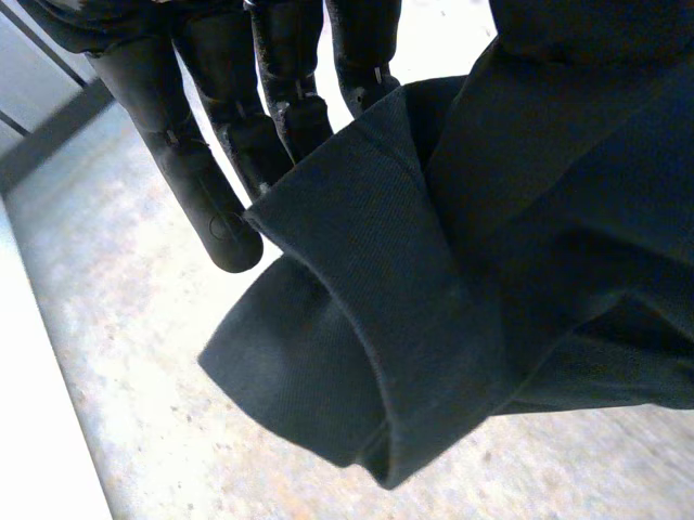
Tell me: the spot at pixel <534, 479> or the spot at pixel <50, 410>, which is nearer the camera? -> The spot at pixel <534, 479>
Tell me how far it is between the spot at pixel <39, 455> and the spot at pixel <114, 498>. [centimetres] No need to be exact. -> Approximately 12 centimetres
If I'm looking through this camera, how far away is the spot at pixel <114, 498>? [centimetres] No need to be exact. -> Approximately 61 centimetres
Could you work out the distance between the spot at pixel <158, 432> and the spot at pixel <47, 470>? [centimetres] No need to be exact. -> Approximately 15 centimetres
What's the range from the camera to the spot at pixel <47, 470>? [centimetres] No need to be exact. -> Approximately 60 centimetres
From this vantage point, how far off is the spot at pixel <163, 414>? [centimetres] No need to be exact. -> Approximately 65 centimetres
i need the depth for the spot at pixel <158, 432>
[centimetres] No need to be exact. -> Approximately 64 centimetres
